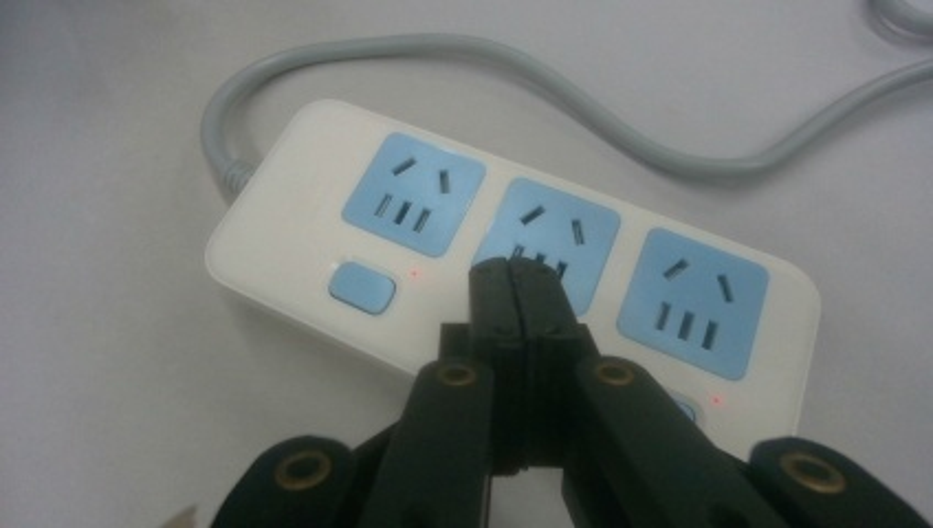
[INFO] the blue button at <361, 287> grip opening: 1.1 cm.
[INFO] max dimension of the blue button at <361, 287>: 1.7 cm.
